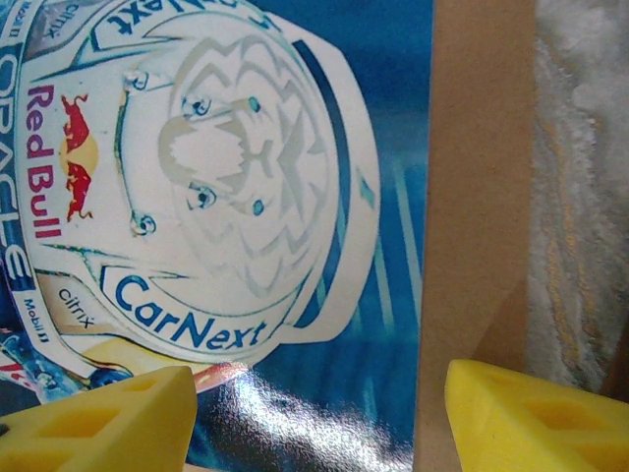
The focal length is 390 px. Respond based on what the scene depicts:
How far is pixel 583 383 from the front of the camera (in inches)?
3.56

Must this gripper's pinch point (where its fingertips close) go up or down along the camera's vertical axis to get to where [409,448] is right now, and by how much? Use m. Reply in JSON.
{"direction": "down", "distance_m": 0.021}

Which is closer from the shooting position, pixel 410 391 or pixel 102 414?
pixel 102 414

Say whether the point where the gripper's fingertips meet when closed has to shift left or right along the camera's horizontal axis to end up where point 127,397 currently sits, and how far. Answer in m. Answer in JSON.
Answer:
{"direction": "left", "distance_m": 0.038}

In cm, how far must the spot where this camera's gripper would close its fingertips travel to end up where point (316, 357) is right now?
1.3

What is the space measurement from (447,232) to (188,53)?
9.0cm

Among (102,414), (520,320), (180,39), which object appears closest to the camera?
(102,414)

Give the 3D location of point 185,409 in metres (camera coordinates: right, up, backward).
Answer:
(-0.030, -0.040, -0.088)

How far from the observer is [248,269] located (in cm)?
11.0

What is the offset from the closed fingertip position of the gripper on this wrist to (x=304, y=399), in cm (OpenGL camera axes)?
(-0.4, -1.1, -1.5)

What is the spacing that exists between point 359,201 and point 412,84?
0.105 ft

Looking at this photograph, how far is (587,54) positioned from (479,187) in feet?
0.123

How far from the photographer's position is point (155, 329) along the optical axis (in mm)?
120

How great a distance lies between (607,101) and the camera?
86mm

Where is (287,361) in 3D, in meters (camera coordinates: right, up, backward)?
(-0.008, -0.035, -0.109)

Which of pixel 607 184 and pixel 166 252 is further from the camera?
pixel 166 252

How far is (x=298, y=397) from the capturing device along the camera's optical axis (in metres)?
0.109

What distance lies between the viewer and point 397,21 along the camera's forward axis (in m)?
0.096

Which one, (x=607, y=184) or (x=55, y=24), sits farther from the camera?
(x=55, y=24)

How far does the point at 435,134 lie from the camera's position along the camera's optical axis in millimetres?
95

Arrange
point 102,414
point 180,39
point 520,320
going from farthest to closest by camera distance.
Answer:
point 180,39, point 520,320, point 102,414

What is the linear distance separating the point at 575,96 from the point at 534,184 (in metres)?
0.022

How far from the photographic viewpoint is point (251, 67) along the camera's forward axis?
10.8 centimetres

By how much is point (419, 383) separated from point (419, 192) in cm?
4.9

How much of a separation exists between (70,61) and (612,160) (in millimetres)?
157

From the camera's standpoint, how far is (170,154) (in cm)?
11.5

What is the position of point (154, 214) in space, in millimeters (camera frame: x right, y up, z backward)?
(-50, 7, -118)
